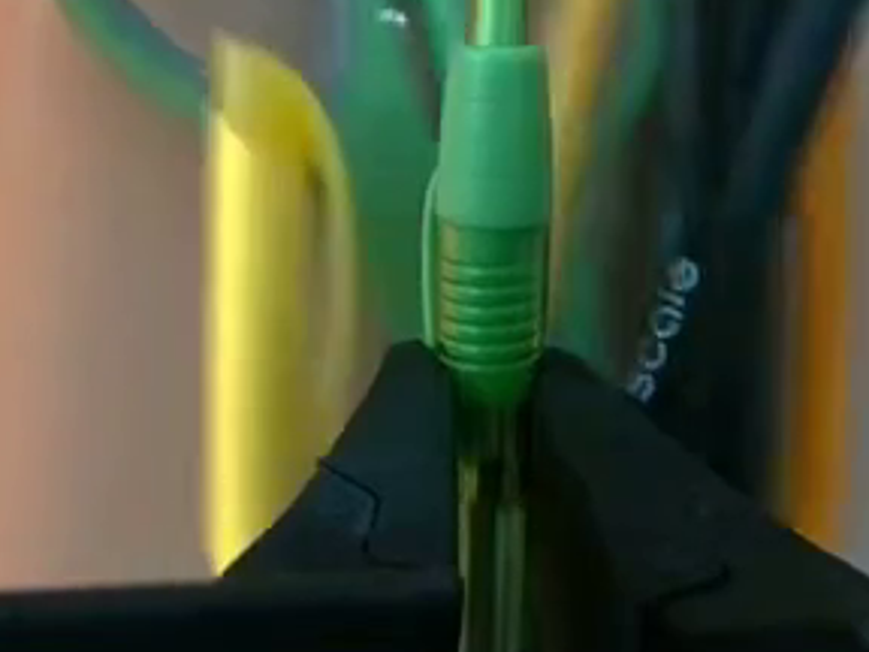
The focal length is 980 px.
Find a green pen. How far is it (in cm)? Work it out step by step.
Location: (487, 239)
Endpoints: (430, 331), (545, 337)
Size in the image = √((545 − 430)² + (337 − 331)²) = 115 px
True size ≈ 1.1 cm
Depth = focal length × true size / size in the image = 980 × 1.1 / 115 = 9.4 cm
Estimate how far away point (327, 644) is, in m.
0.03
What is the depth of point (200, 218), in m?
0.13
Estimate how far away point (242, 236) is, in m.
0.12
